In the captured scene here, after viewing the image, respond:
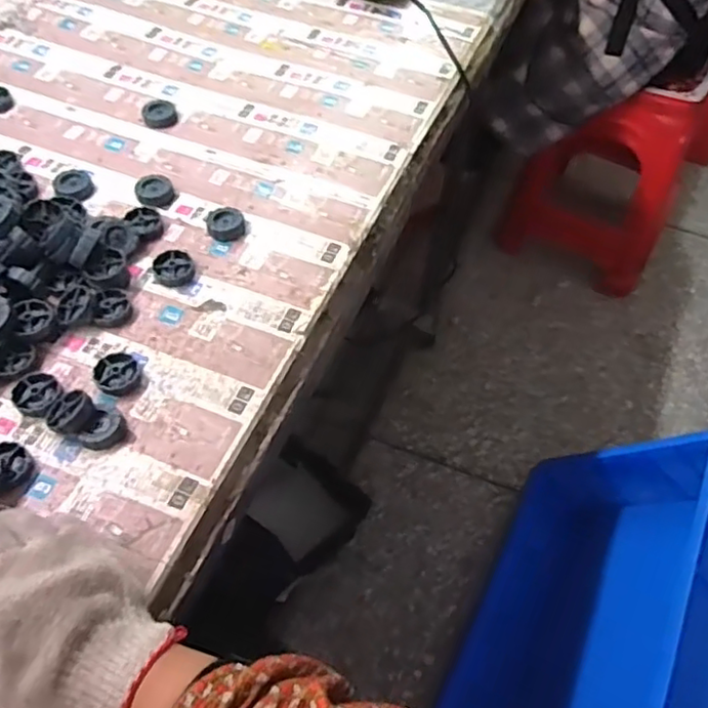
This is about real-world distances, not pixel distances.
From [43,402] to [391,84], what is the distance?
57.6cm

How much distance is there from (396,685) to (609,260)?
1.063m

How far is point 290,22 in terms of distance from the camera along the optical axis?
0.960 metres

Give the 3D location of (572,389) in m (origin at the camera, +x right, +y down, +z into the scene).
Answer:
(0.496, 0.084, 1.461)

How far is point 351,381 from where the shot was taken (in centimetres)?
140.9

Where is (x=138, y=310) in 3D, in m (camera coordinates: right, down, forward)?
(-0.204, -0.039, 0.641)

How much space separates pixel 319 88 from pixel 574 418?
0.908 metres

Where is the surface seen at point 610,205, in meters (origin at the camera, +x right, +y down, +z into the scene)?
(0.606, -0.347, 1.542)

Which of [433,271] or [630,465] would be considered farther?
[433,271]

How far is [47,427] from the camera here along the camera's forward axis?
566mm

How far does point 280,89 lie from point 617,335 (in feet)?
3.384

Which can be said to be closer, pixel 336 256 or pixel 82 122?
pixel 336 256

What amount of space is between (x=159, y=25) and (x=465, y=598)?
3.447ft

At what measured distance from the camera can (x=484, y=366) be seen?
1.485 meters

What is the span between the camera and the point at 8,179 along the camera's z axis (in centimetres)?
73.0

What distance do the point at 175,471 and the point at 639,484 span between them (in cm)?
82.4

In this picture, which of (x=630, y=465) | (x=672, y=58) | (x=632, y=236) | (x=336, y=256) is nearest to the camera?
(x=336, y=256)

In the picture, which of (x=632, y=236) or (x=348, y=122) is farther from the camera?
(x=632, y=236)

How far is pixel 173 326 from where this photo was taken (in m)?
0.632

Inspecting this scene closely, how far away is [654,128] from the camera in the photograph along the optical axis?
1.388m

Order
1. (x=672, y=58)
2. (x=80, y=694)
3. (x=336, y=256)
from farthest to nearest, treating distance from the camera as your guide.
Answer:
(x=672, y=58) → (x=336, y=256) → (x=80, y=694)

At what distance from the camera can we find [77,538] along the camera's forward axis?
45.6 centimetres

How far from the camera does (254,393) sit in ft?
1.922
